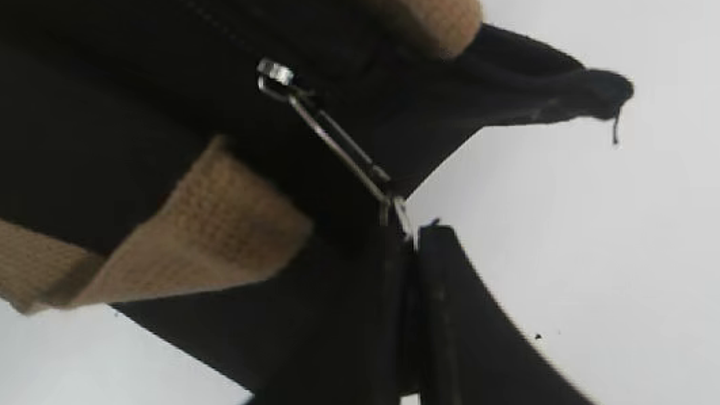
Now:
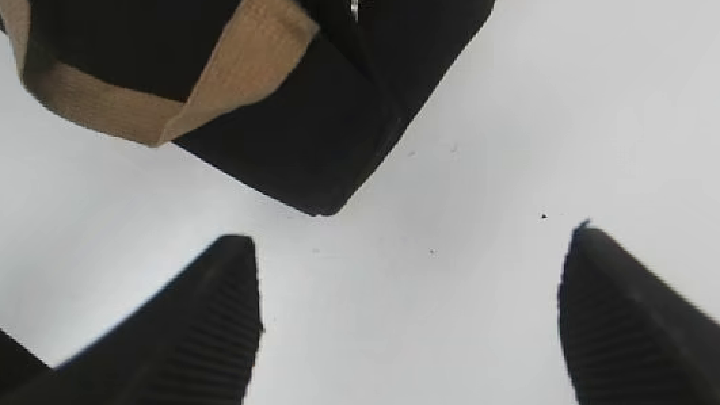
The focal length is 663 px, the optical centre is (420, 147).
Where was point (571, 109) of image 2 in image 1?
[573, 192]
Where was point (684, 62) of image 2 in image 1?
[711, 136]
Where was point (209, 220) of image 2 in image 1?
[85, 345]
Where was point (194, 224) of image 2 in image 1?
[63, 351]
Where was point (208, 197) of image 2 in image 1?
[83, 313]
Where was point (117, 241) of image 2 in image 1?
out of view
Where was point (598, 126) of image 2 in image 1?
[605, 215]
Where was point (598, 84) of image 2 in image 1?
[608, 162]
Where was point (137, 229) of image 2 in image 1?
out of view
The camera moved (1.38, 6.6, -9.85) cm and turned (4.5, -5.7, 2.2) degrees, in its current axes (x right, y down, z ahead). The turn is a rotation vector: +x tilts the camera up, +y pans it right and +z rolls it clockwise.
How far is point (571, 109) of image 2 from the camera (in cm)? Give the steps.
In image 1: (573, 192)
Lens distortion: small
Corrected for the turn = (573, 192) rotated by (-4.5, 5.7, -2.2) degrees = (649, 239)
Disparity in y = 239 − 109 = 130 px
Pixels from centre = 239 − 147 = 92 px
Depth = (focal length × move down − pixels from centre × move ahead) ÷ disparity = (663 × 6.6 − 92 × (-9.85)) ÷ 130 = (4375.8 − (-906.2)) ÷ 130 = 5282 ÷ 130 = 40.6 cm
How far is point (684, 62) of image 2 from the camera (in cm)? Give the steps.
In image 1: (711, 136)
Lens distortion: small
Corrected for the turn = (711, 136) rotated by (-4.5, 5.7, -2.2) degrees = (794, 176)
Disparity in y = 176 − 62 = 114 px
Pixels from centre = 176 − 147 = 29 px
Depth = (focal length × move down − pixels from centre × move ahead) ÷ disparity = (663 × 6.6 − 29 × (-9.85)) ÷ 114 = (4375.8 − (-285.65)) ÷ 114 = 4661.45 ÷ 114 = 40.9 cm
